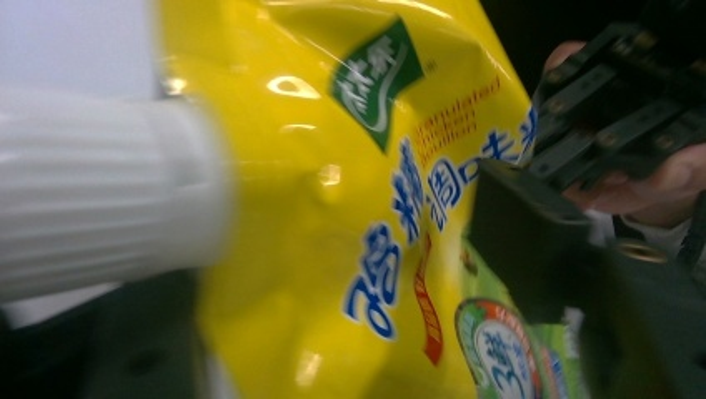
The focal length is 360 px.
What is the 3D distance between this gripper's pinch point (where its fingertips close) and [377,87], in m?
0.040

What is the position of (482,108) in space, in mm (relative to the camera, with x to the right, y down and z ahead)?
(50, -36, 141)

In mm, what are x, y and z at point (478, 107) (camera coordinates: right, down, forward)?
(49, -36, 141)

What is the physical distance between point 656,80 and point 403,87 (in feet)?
0.447

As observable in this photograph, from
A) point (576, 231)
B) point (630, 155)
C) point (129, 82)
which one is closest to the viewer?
point (576, 231)

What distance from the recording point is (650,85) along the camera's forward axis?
0.581 feet

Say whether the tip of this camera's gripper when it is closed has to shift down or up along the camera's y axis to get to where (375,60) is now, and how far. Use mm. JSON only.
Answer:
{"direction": "up", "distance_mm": 43}

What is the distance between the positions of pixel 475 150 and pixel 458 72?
0.104 ft

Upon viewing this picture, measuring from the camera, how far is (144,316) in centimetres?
6.2

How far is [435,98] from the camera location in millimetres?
140

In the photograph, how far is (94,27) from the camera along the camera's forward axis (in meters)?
0.260

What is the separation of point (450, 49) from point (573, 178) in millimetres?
85

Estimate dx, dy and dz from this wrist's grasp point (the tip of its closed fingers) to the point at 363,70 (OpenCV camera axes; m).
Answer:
(-0.001, -0.040, 0.016)

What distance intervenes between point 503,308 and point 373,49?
0.351ft

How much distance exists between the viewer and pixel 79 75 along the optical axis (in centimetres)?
21.9

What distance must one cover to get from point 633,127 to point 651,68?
35mm

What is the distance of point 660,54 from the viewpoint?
0.572ft

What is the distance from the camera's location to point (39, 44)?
0.225 meters

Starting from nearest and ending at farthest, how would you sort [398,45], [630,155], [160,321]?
1. [160,321]
2. [398,45]
3. [630,155]

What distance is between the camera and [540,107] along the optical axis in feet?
0.604

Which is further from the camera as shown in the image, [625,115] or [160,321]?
[625,115]

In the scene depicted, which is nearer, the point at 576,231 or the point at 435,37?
the point at 576,231

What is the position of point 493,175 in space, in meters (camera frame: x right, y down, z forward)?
(0.042, -0.007, 0.108)

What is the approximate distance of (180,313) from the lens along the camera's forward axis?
0.207 ft

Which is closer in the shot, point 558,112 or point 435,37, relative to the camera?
point 435,37

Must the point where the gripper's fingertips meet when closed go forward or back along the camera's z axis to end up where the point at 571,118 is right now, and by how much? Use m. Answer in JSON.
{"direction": "forward", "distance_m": 0.076}

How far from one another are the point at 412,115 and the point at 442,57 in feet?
0.076
